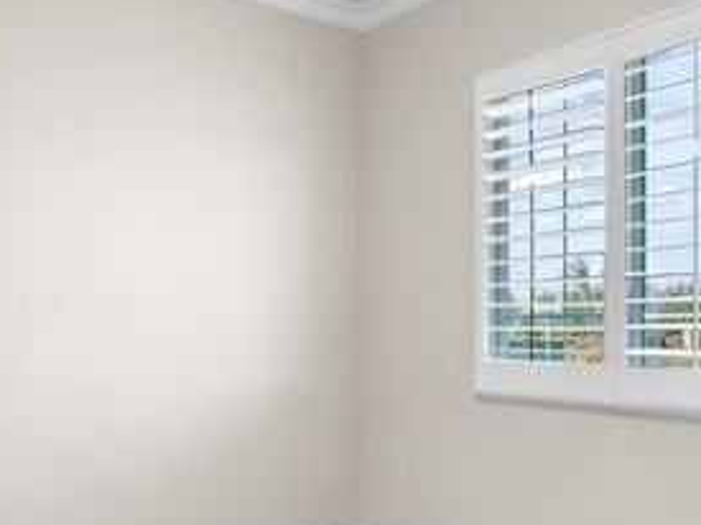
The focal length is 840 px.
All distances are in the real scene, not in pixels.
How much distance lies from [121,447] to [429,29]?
2.30 m

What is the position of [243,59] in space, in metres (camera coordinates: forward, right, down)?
(3.92, -0.49, -0.91)

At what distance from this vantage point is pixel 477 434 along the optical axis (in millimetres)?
3546

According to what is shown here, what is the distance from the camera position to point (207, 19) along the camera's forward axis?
3.80 metres

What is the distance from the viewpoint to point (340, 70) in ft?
14.0

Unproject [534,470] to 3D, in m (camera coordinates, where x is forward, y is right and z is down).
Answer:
(3.29, 0.73, 0.83)

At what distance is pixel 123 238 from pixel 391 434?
1554mm

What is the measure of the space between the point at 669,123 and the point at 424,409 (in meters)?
1.65

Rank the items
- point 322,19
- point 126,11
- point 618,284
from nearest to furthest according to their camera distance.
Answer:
point 618,284 < point 126,11 < point 322,19

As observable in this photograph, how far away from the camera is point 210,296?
372 cm

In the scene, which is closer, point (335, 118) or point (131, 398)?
point (131, 398)

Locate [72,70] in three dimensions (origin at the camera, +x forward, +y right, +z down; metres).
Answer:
(3.39, -1.10, -0.75)

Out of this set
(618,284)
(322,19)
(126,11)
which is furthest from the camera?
(322,19)

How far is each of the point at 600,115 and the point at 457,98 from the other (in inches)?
31.0

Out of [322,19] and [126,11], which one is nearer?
[126,11]

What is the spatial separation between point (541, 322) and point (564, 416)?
377mm

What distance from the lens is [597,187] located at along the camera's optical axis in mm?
3107

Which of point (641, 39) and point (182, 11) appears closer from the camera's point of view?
point (641, 39)

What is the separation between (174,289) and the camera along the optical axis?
361 centimetres

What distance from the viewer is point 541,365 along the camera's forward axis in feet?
10.7

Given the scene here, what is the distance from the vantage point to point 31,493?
124 inches

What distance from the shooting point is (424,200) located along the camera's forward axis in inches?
153

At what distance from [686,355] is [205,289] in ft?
6.55
